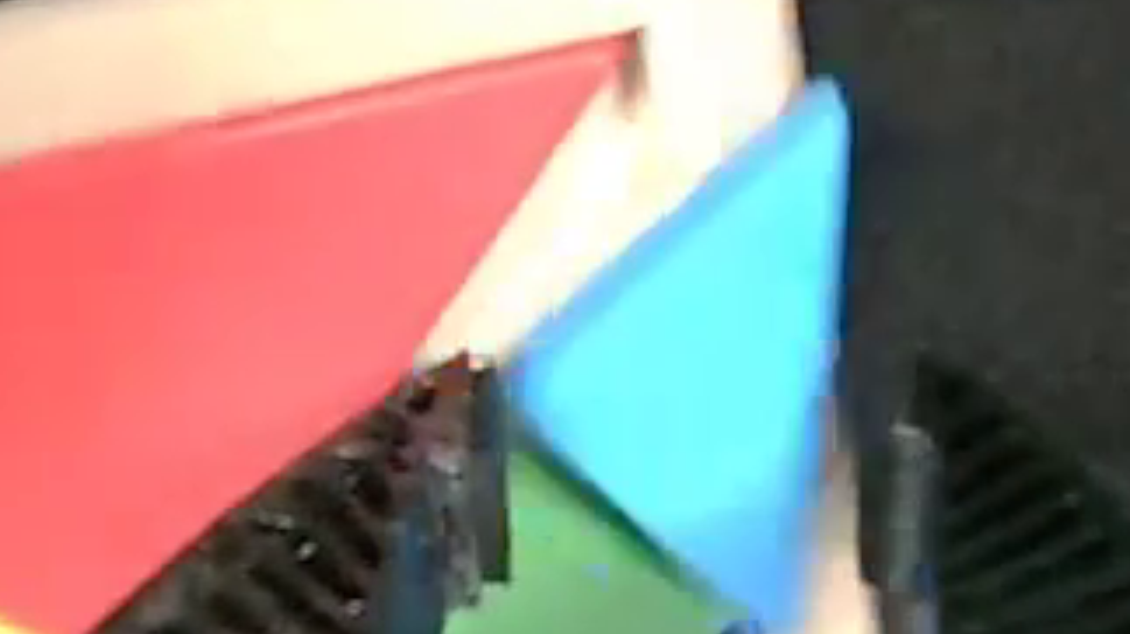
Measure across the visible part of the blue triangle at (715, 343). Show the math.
Actual span ~ 2.7 cm
Edges: (548, 318), (839, 363)
Apparent span = sqrt((839 - 548)**2 + (363 - 318)**2) = 294 px
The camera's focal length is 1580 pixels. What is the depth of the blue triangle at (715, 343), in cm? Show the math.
Depth = focal length * actual span / apparent span = 1580 * 2.7 / 294 = 14.5 cm
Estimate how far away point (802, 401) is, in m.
0.142
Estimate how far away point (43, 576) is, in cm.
14.2
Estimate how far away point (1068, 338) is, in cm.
15.2
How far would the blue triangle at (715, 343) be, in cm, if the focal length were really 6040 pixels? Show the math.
Depth = focal length * actual span / apparent span = 6040 * 2.7 / 294 = 55.5 cm
